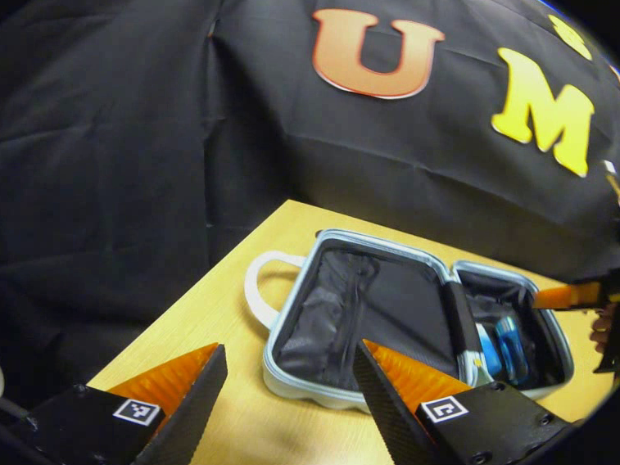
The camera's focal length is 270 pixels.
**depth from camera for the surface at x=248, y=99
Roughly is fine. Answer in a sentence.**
The camera is 21 in from the surface at x=248, y=99.

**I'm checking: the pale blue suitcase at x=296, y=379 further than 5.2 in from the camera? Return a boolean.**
True

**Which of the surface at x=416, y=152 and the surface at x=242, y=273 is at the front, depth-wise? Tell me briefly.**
Should be the surface at x=242, y=273.

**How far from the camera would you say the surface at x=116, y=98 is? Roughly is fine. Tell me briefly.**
Maybe 14 in.

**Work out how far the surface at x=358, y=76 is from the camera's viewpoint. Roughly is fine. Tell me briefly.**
Looks like 18 in.

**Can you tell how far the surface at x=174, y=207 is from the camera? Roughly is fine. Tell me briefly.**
Approximately 23 in.

